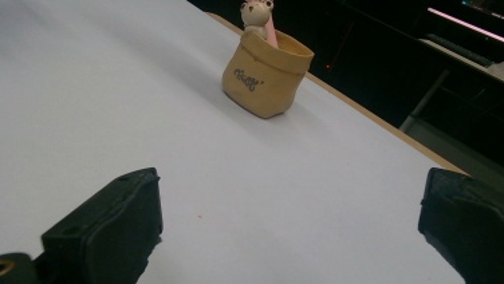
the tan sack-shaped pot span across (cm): 7.6
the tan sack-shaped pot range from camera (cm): 29.3
